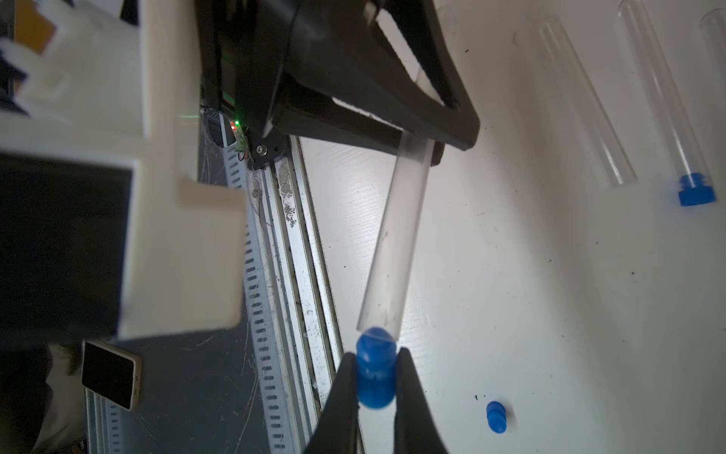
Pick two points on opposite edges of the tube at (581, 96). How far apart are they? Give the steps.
True size ≈ 14.9 cm
Opposite edges: (544, 20), (625, 183)
Size in the image = √((625 − 544)² + (183 − 20)²) = 182 px
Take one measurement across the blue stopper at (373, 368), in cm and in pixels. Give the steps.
True size ≈ 1.3 cm
Opposite edges: (357, 368), (395, 368)
Size in the image = 395 − 357 = 38 px
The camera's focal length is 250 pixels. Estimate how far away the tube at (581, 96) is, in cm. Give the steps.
Distance from the camera = focal length × true size / size in the image = 250 × 14.9 / 182 = 20.5 cm
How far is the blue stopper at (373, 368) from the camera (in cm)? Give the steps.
Distance from the camera = focal length × true size / size in the image = 250 × 1.3 / 38 = 8.6 cm
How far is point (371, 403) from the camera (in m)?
0.083
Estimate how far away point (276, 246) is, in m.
0.329
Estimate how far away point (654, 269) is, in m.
0.193
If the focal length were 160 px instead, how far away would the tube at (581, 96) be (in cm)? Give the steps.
Distance from the camera = focal length × true size / size in the image = 160 × 14.9 / 182 = 13.1 cm
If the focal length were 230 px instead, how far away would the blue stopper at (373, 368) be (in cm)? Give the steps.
Distance from the camera = focal length × true size / size in the image = 230 × 1.3 / 38 = 7.9 cm
